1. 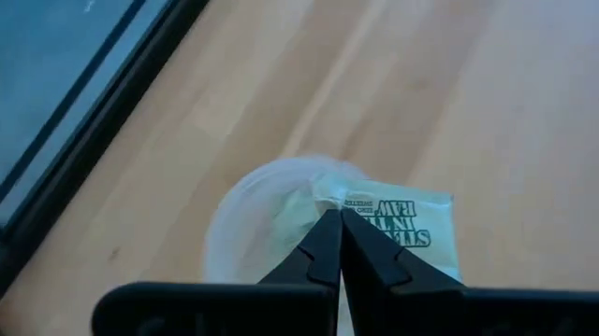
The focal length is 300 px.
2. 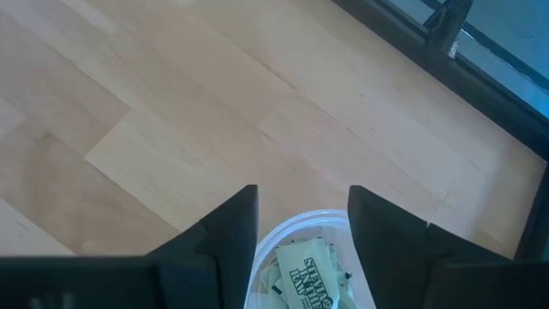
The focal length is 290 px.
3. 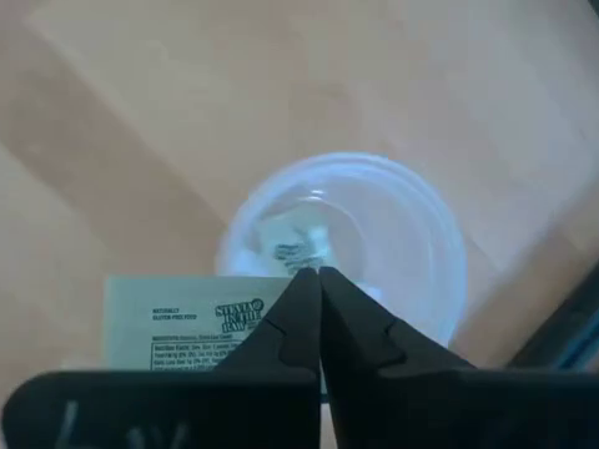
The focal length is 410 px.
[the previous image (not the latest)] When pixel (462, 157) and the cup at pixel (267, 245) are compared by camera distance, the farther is pixel (462, 157).
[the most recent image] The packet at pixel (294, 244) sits twenty-one centimetres from the camera.
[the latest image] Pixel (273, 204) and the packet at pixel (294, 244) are two centimetres apart.
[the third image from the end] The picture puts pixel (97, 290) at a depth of twenty-two centimetres.
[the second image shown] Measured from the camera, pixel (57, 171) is nineteen centimetres away.
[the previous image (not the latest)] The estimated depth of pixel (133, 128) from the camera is twenty-one centimetres.
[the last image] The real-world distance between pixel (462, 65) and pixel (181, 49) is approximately fifteen centimetres.
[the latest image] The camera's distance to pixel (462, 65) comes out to twenty-three centimetres.
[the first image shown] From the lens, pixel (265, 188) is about twenty-two centimetres away.
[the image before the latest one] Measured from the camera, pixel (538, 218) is twenty-five centimetres away.
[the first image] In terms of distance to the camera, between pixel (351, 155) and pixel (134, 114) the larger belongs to pixel (134, 114).
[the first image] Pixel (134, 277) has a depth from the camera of twenty-two centimetres.
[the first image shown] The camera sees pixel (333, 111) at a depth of twenty-four centimetres.
